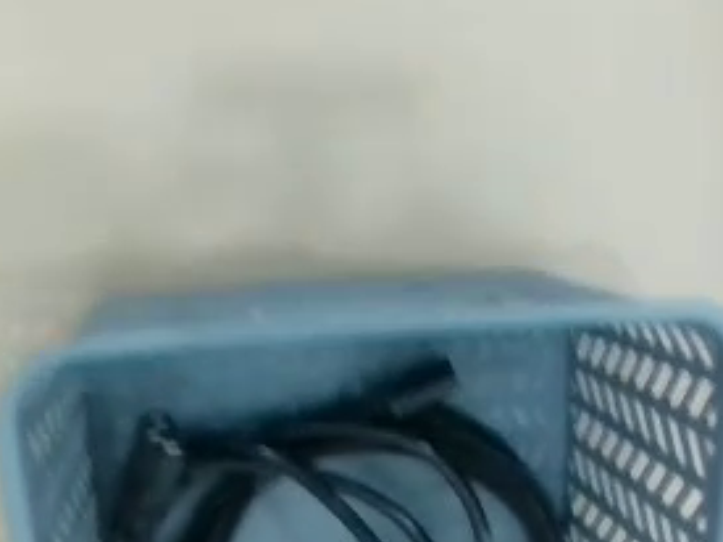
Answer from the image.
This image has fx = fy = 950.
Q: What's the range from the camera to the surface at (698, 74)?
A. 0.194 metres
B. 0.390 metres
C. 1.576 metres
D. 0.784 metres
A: B
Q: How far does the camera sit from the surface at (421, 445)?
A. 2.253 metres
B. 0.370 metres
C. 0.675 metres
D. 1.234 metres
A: B
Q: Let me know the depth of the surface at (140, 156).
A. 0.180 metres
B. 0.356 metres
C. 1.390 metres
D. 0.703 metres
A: B
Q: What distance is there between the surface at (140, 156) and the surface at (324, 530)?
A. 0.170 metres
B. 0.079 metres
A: A
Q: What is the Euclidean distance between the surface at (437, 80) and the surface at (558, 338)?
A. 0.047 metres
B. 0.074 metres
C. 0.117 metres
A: C
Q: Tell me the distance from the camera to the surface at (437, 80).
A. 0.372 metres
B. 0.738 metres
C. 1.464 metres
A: A
